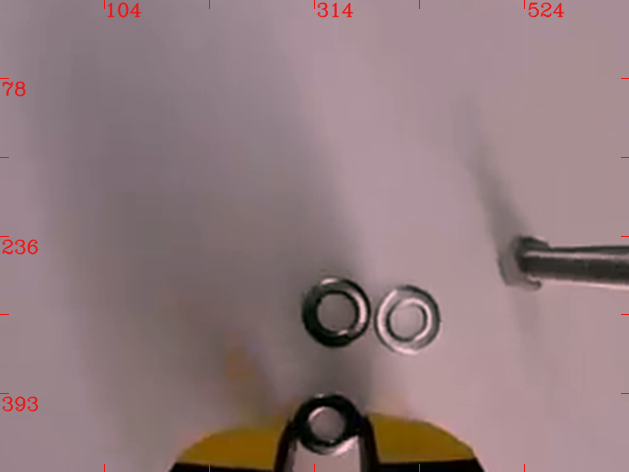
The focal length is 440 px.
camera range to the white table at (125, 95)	0.120 m
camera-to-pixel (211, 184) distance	0.121 m
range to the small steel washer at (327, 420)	0.120 m
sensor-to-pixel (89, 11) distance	0.119 m
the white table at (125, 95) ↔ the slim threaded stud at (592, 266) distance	0.133 m
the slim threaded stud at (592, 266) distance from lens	0.087 m
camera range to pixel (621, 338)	0.129 m
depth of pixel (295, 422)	0.120 m
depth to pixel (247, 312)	0.121 m
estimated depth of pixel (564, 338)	0.127 m
